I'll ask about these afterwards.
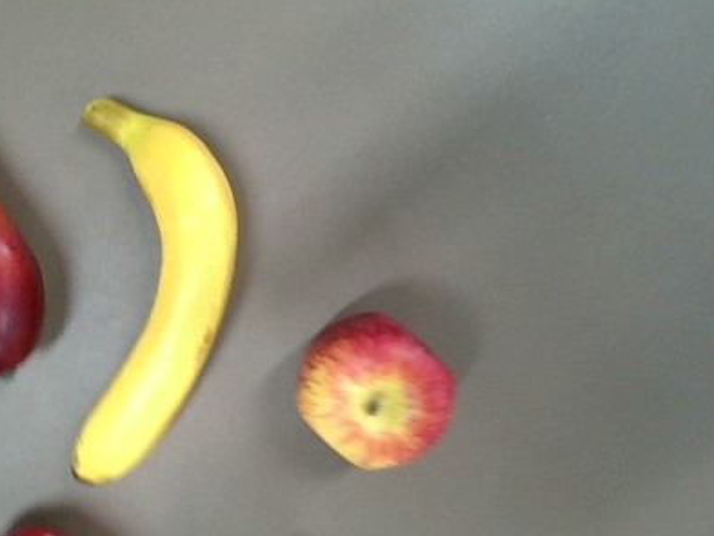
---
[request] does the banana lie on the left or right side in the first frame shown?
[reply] Left.
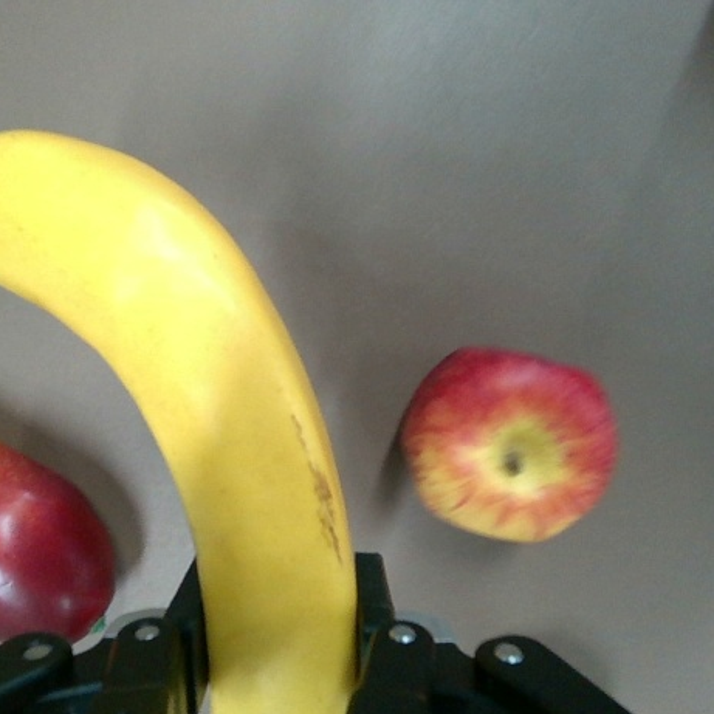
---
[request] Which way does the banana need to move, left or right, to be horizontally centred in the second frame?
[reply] Right.
